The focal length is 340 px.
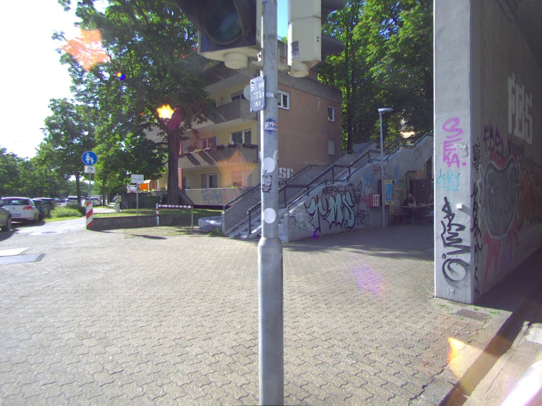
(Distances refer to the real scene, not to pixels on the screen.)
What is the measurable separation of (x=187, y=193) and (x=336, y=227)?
55.9 ft

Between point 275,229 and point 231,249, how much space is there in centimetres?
278

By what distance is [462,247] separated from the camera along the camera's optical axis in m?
4.71

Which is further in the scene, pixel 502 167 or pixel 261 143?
pixel 261 143

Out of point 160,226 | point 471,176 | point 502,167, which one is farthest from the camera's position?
point 160,226

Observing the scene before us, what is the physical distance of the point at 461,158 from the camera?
15.3ft

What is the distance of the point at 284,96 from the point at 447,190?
3.76m

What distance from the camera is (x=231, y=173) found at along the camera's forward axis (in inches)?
977

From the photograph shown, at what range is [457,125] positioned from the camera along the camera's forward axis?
4679 millimetres

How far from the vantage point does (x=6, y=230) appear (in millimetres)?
15482

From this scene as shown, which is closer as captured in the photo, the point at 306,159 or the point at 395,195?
the point at 395,195

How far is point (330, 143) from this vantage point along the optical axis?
92.1 ft

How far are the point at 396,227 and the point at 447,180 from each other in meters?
8.84

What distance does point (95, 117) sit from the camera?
1878 cm

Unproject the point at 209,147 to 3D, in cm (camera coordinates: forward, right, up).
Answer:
(2372, -437, 380)

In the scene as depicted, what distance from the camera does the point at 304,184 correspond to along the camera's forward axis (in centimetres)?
1303

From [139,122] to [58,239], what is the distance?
1350 centimetres

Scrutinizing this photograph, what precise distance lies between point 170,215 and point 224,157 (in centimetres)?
702

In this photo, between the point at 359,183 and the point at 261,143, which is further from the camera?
the point at 261,143

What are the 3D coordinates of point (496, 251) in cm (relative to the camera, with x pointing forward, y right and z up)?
(542, 364, -76)

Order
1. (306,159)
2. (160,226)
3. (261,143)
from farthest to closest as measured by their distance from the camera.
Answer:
(306,159)
(261,143)
(160,226)

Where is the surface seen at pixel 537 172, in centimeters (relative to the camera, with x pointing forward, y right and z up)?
(840, 669, 74)

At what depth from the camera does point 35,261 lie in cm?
752
